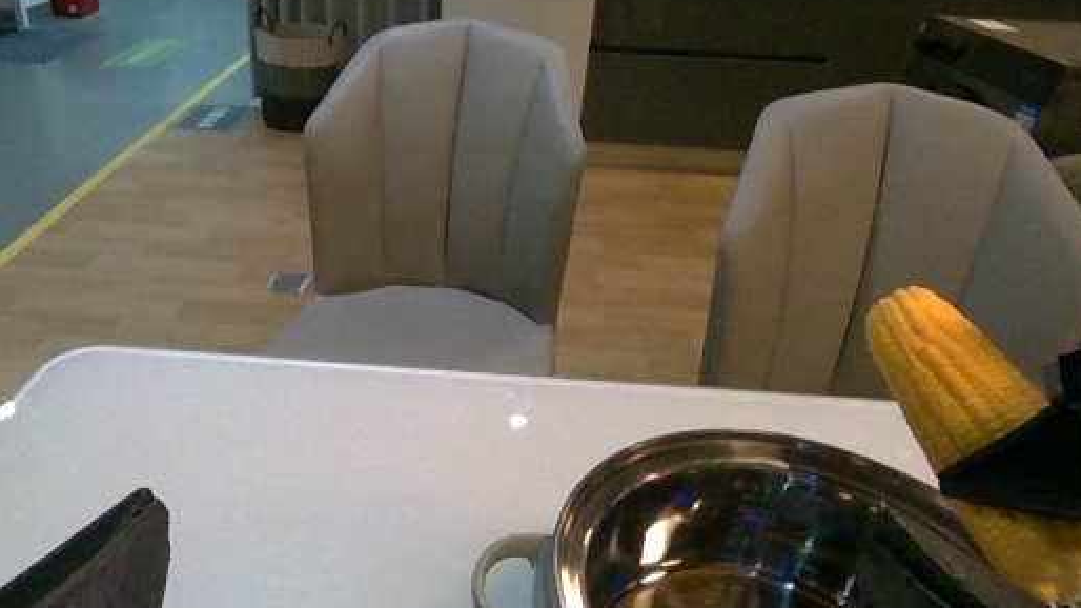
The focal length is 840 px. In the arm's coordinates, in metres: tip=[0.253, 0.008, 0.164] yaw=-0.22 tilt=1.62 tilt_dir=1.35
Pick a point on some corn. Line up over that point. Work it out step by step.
Corn: at (962, 390)
Going straight down, the gripper lands: below the image
Error right in the image: about 0.199 m
Error up in the image: about 0.197 m
Image right, in the arm's axes = (cos(yaw), sin(yaw)) = (cos(-0.22), sin(-0.22)) = (0.976, -0.218)
Image up, in the arm's axes = (-sin(yaw), cos(yaw)) = (0.218, 0.976)
Move = error right * image right + error up * image up = 0.199 * (0.976, -0.218) + 0.197 * (0.218, 0.976) = (0.237, 0.149) m
Target = tip + move = (0.253, 0.008) + (0.237, 0.149) = (0.490, 0.157) m
Distance to move = sqrt(0.237^2 + 0.149^2) = 0.280 m
Already lined up (within 0.02 m)? 0.280 >= 0.02, so no
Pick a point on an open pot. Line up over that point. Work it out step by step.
Open pot: at (686, 461)
Going straight down, the gripper lands: below the image
Error right in the image: about 0.140 m
Error up in the image: about 0.308 m
Image right, in the arm's axes = (cos(yaw), sin(yaw)) = (cos(-0.22), sin(-0.22)) = (0.976, -0.218)
Image up, in the arm's axes = (-sin(yaw), cos(yaw)) = (0.218, 0.976)
Move = error right * image right + error up * image up = 0.140 * (0.976, -0.218) + 0.308 * (0.218, 0.976) = (0.204, 0.270) m
Target = tip + move = (0.253, 0.008) + (0.204, 0.270) = (0.457, 0.278) m
Distance to move = sqrt(0.204^2 + 0.270^2) = 0.338 m
Already lined up (within 0.02 m)? 0.338 >= 0.02, so no
